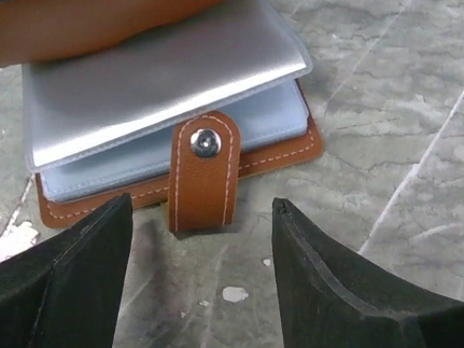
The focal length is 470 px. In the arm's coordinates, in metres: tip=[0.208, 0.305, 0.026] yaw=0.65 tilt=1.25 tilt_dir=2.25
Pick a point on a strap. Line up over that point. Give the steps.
Strap: at (205, 168)
Spot straight below the gripper: (200, 210)
Offset right in the image ≈ 0.003 m
Offset up in the image ≈ 0.012 m
Image right, in the arm's axes = (cos(yaw), sin(yaw)) = (cos(0.65), sin(0.65)) = (0.796, 0.605)
Image up, in the arm's axes = (-sin(yaw), cos(yaw)) = (-0.605, 0.796)
Move = offset right × image right + offset up × image up = 0.003 × (0.796, 0.605) + 0.012 × (-0.605, 0.796) = (-0.005, 0.011) m
Target = tip + move = (0.208, 0.305) + (-0.005, 0.011) = (0.203, 0.316) m
Length of the move = √((-0.005)² + 0.011²) = 0.012 m
Lined up before moving (within 0.02 m)? 0.012 < 0.02, so yes
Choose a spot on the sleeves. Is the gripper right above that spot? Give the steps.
Sleeves: at (162, 87)
Spot straight below the gripper: (200, 210)
Offset right in the image ≈ -0.010 m
Offset up in the image ≈ 0.035 m
Image right, in the arm's axes = (cos(yaw), sin(yaw)) = (cos(0.65), sin(0.65)) = (0.796, 0.605)
Image up, in the arm's axes = (-sin(yaw), cos(yaw)) = (-0.605, 0.796)
Move = offset right × image right + offset up × image up = -0.010 × (0.796, 0.605) + 0.035 × (-0.605, 0.796) = (-0.029, 0.022) m
Target = tip + move = (0.208, 0.305) + (-0.029, 0.022) = (0.179, 0.327) m
Length of the move = √((-0.029)² + 0.022²) = 0.036 m
Lined up (within 0.02 m)? 0.036 ≥ 0.02, so no
